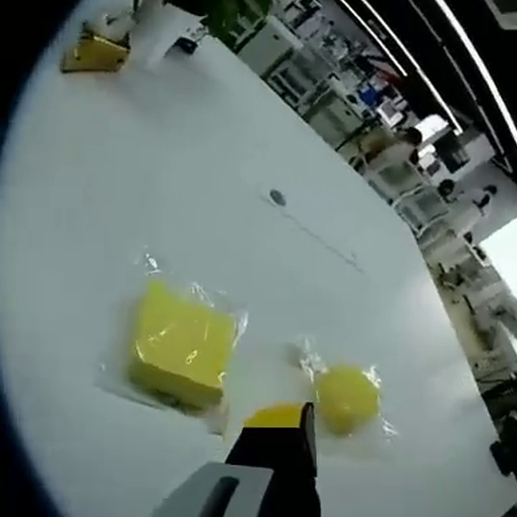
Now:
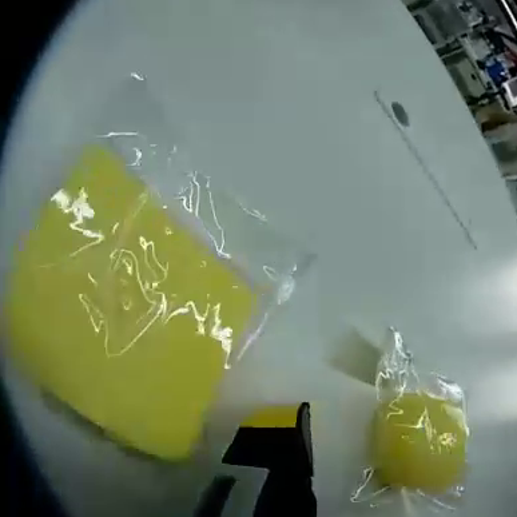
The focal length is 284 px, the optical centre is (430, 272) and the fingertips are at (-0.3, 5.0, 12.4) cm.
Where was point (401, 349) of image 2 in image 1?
[310, 345]
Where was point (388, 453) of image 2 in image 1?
[330, 415]
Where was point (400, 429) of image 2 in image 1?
[334, 399]
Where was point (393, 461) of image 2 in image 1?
[336, 419]
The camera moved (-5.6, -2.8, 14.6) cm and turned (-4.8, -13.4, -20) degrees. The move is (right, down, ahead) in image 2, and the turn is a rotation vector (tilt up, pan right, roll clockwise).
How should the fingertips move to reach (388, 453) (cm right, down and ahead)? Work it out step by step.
In image 1: (330, 415)
Lens distortion: too large to triangulate
Depth by eye ≈ 15.5 cm
Right of the camera ≈ -2.8 cm
Down from the camera ≈ 11.7 cm
Offset = (right, down, depth) - fingertips = (-2.8, 11.7, 15.5) - (-0.3, 5.0, 12.4) = (-2.5, 6.7, 3.1) cm
If I closed now, would that point be between the fingertips? no
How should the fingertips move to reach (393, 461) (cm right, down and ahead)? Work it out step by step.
In image 1: (336, 419)
Lens distortion: too large to triangulate
Depth by eye ≈ 15.2 cm
Right of the camera ≈ -2.4 cm
Down from the camera ≈ 12.1 cm
Offset = (right, down, depth) - fingertips = (-2.4, 12.1, 15.2) - (-0.3, 5.0, 12.4) = (-2.1, 7.1, 2.8) cm
If I closed now, would that point be between the fingertips? no
